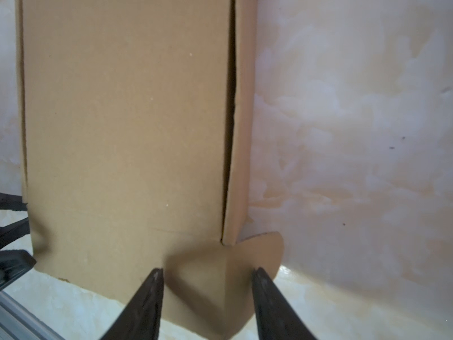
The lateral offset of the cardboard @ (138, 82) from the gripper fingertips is 3.2 centimetres to the left.
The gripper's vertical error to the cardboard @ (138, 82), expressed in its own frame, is 8.2 centimetres up.
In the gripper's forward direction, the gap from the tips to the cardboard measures 4.3 centimetres.
